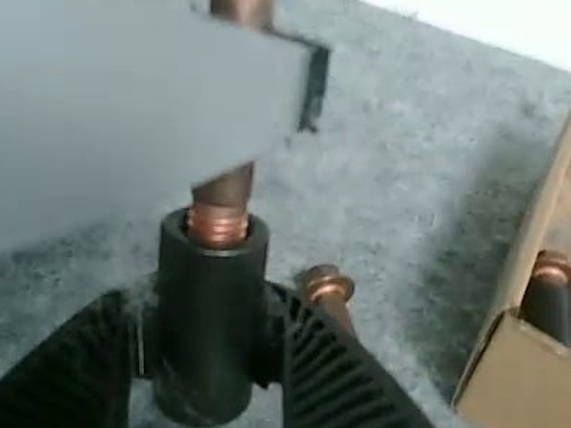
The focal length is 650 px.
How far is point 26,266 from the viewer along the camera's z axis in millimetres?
224

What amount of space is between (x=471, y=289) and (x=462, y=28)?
0.25 m

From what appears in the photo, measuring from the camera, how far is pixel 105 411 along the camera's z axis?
90mm

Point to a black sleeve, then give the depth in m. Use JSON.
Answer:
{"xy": [212, 313], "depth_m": 0.107}

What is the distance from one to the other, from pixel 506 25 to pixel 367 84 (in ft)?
0.41

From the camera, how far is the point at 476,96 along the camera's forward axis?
37.7 cm

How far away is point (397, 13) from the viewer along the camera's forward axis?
0.45m

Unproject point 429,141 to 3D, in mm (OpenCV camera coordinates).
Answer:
(73, -37, 333)

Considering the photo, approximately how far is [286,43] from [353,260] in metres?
0.17

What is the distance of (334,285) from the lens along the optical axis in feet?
0.75

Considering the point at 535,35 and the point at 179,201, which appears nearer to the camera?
the point at 179,201

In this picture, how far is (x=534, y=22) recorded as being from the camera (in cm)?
41.8

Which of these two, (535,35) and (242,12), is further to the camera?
(535,35)

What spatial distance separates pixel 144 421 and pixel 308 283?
0.235ft

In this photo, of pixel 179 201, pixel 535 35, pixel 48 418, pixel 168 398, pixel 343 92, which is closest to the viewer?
pixel 48 418

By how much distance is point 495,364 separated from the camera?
0.19 metres

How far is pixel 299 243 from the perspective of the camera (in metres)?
0.26

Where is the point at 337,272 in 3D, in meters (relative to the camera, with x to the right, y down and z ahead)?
(0.018, 0.020, 0.228)
